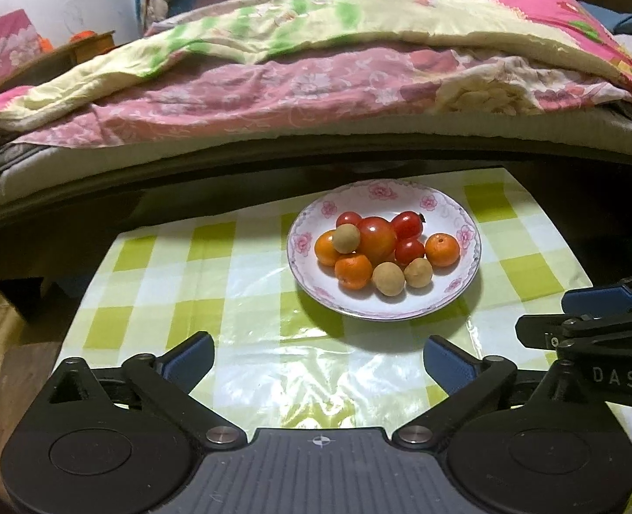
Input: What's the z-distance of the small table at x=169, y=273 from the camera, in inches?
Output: Roughly 13.5 in.
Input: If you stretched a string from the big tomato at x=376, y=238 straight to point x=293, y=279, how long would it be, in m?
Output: About 0.090 m.
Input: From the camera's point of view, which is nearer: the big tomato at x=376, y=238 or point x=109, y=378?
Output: Point x=109, y=378, by the look of it.
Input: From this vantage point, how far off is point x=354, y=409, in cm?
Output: Its depth is about 22.2 cm.
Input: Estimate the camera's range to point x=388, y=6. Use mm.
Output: The depth is 371 mm.
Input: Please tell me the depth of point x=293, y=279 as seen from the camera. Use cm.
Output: Looks like 31.8 cm.
